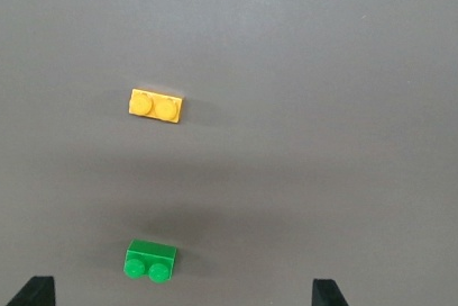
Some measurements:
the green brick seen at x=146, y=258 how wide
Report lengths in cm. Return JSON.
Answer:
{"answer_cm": 4.4}
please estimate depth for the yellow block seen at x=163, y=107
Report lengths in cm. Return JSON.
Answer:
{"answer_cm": 53.2}
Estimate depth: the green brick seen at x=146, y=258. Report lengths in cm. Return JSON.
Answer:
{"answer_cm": 56.6}
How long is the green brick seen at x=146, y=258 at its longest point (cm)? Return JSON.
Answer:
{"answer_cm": 6.1}
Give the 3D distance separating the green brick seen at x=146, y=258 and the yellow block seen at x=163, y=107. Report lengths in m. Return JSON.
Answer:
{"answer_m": 0.200}
